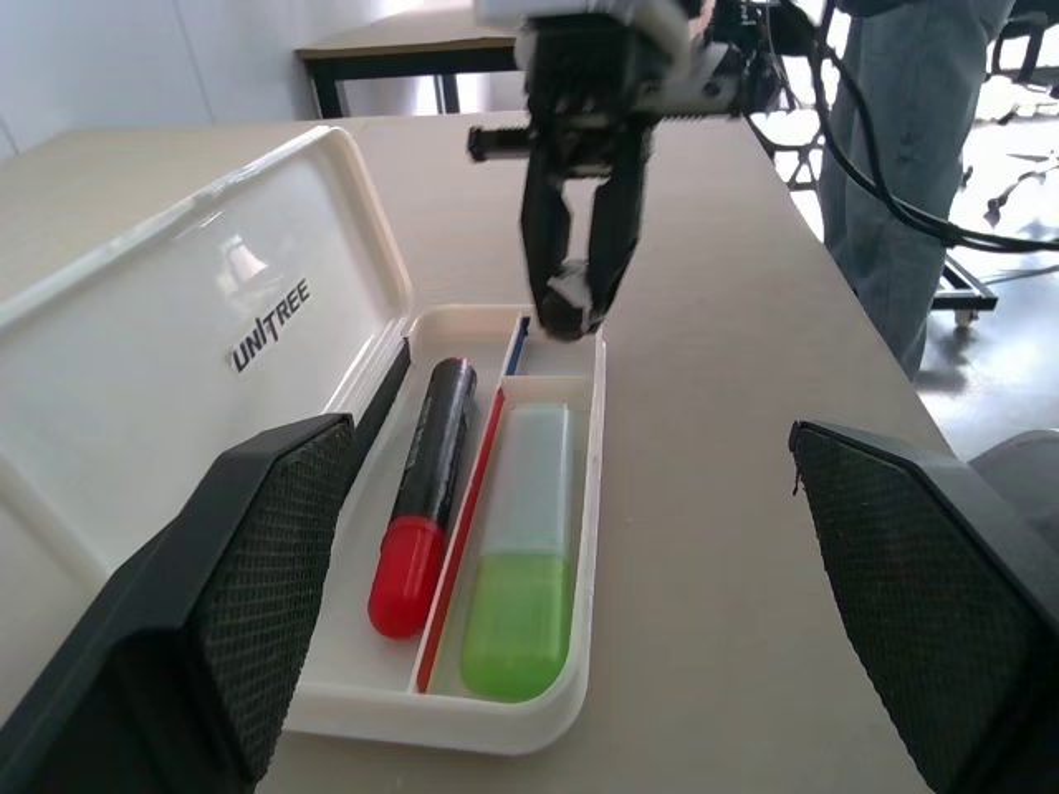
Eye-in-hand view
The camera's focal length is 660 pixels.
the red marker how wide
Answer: 1.6cm.
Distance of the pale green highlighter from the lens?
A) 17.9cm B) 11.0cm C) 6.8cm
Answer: A
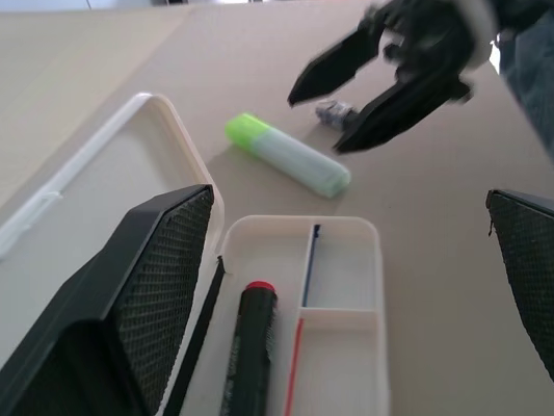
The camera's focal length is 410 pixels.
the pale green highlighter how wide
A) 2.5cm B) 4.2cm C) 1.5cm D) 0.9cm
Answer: A
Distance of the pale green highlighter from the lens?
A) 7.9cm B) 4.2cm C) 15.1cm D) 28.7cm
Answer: D
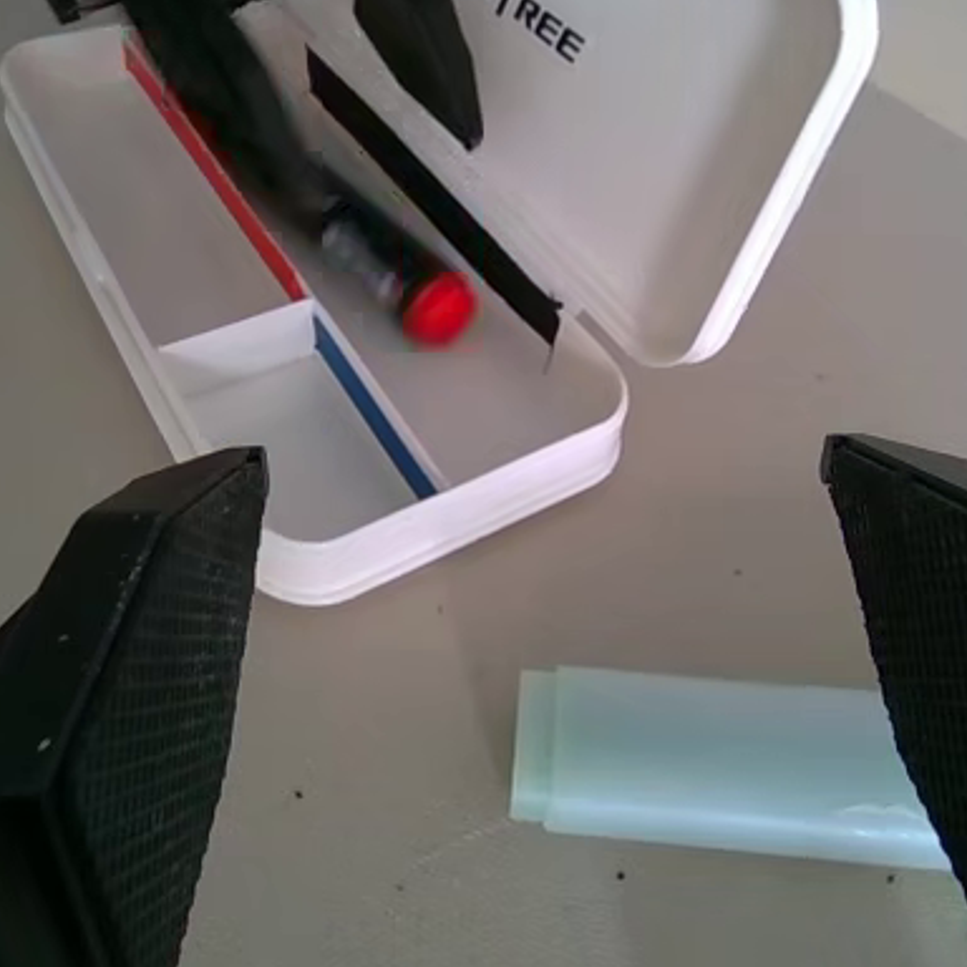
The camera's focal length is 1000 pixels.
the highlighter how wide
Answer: 1.5cm.
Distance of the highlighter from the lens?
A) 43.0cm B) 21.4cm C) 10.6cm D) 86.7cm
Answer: B
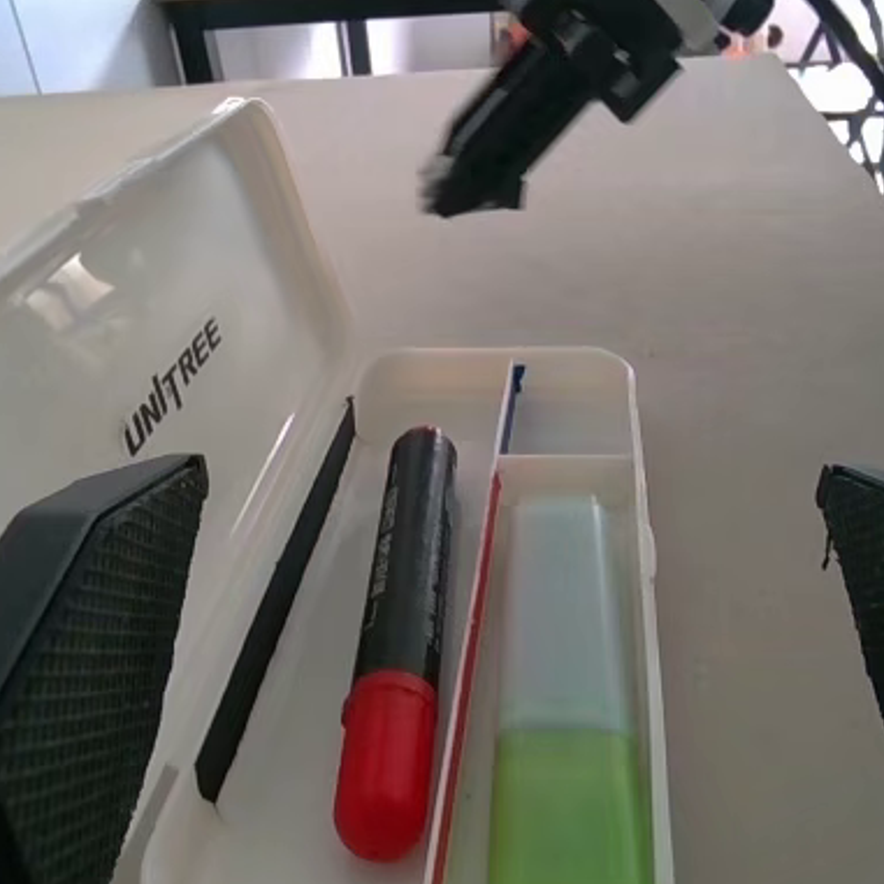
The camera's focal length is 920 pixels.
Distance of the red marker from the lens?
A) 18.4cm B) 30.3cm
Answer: A
